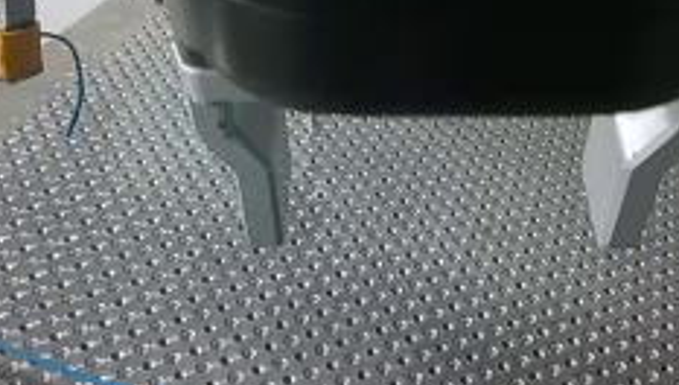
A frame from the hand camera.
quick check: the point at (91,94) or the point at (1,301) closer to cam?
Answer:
point at (1,301)
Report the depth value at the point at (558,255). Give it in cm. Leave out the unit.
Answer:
64.6
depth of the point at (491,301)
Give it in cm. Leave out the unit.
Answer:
59.9
